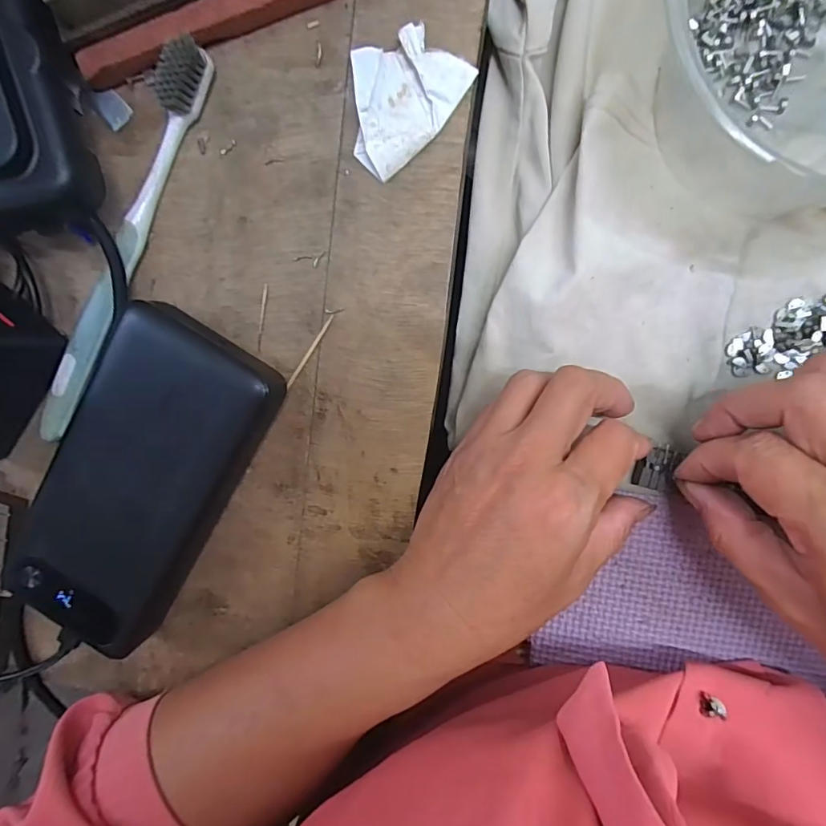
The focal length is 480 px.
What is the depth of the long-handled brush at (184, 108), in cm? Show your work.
Edges: (191, 40), (58, 440)
Real span across the line of sight ≈ 17.8 cm
Span in pixels = √((191 − 58)² + (440 − 40)²) = 422 px
Distance from the camera = focal length × real span / span in pixels = 480 × 17.8 / 422 = 20.2 cm
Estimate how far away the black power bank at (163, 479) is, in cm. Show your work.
Edges: (217, 334), (58, 624)
Real span across the line of sight ≈ 14.5 cm
Span in pixels = √((217 − 58)² + (624 − 334)²) = 331 px
Distance from the camera = focal length × real span / span in pixels = 480 × 14.5 / 331 = 21.0 cm
